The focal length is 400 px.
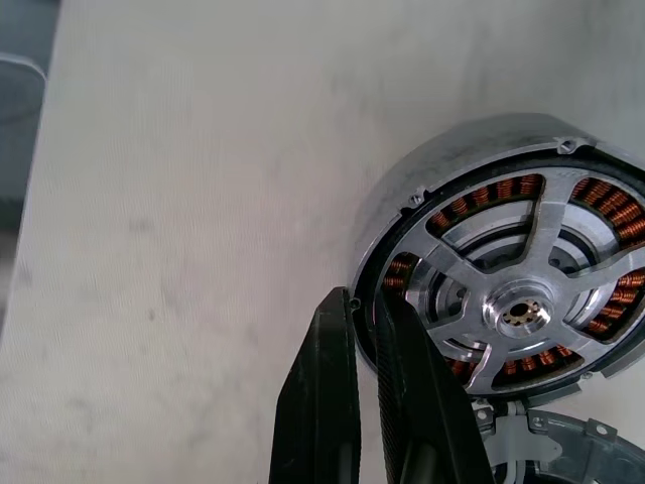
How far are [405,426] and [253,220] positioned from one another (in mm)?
79

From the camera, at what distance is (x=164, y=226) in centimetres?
12.1

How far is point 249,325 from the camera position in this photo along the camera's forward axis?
0.13 meters

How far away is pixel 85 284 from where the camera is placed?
12.3cm

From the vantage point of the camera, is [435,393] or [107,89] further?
[107,89]

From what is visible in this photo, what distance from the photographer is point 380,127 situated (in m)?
0.12

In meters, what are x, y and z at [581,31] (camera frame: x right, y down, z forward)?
(0.080, -0.064, 0.121)

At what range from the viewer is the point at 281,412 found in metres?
0.06

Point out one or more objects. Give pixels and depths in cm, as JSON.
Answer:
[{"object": "spoked rotor", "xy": [523, 303], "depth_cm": 10.2}, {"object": "matt table", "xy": [182, 201], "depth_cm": 11.9}, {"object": "motor housing", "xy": [403, 217], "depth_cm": 9.6}]

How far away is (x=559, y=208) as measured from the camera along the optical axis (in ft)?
0.30

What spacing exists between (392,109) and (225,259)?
69mm

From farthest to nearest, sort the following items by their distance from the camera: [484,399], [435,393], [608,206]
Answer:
[484,399] → [608,206] → [435,393]

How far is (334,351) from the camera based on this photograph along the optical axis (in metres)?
0.07

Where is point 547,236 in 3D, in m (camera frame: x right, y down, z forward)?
(0.055, -0.001, 0.095)

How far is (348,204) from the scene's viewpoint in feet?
0.41

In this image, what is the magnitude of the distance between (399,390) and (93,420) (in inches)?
4.74

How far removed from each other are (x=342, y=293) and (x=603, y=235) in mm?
64

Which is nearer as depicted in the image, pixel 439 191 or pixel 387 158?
pixel 439 191
